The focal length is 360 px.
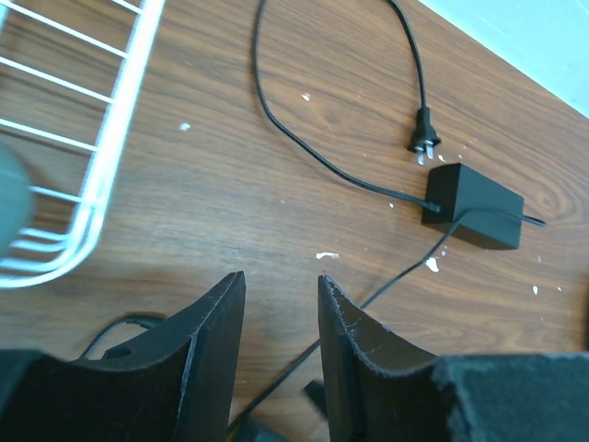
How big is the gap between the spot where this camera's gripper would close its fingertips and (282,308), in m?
0.13

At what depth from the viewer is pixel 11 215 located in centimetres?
18.2

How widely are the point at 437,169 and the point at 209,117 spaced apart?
8.61 inches

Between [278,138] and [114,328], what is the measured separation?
173mm

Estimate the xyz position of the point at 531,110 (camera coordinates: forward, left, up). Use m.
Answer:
(0.455, -0.297, 0.145)

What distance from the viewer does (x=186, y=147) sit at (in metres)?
0.24

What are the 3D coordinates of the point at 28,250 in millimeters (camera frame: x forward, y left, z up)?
(199, 153, -15)

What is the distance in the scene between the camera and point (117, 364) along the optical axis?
62 mm

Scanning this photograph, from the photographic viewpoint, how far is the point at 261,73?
0.28 metres

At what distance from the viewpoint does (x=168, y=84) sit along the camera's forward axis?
0.789ft

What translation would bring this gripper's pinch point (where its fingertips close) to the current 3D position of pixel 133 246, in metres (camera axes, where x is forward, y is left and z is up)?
(0.077, 0.097, 0.010)

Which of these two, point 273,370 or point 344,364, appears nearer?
point 344,364

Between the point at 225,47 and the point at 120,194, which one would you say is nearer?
the point at 120,194

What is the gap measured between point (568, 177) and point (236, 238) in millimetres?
483

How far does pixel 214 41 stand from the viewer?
0.26 m

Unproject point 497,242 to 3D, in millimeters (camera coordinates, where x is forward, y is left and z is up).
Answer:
(355, -196, -19)

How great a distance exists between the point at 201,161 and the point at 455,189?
0.22 meters

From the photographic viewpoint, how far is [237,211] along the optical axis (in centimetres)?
25.9

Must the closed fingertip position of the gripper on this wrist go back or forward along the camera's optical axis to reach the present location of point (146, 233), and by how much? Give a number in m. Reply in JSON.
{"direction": "forward", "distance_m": 0.081}

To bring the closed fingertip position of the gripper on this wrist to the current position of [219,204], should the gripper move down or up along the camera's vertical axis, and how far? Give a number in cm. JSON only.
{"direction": "up", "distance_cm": 3.8}

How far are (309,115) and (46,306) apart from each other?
22.3 cm

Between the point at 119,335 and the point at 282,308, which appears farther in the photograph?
the point at 282,308

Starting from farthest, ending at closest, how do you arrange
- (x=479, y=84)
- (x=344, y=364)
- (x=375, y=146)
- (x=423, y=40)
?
(x=479, y=84) → (x=423, y=40) → (x=375, y=146) → (x=344, y=364)

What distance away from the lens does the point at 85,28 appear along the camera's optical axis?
219 millimetres

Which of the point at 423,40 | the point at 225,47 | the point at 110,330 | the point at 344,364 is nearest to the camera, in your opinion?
the point at 344,364

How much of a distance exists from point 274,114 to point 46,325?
20.4 centimetres

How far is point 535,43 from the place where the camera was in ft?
1.30
